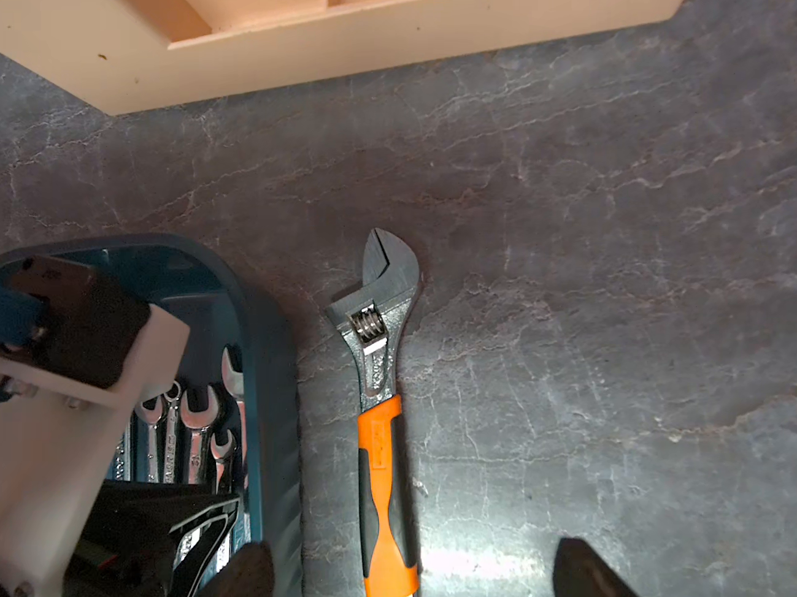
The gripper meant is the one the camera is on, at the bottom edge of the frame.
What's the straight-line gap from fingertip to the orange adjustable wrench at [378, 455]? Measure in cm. ~11.7 centimetres.
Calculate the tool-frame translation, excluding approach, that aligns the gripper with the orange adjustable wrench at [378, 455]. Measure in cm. Left: 1.6 centimetres / down: 5.8 centimetres.
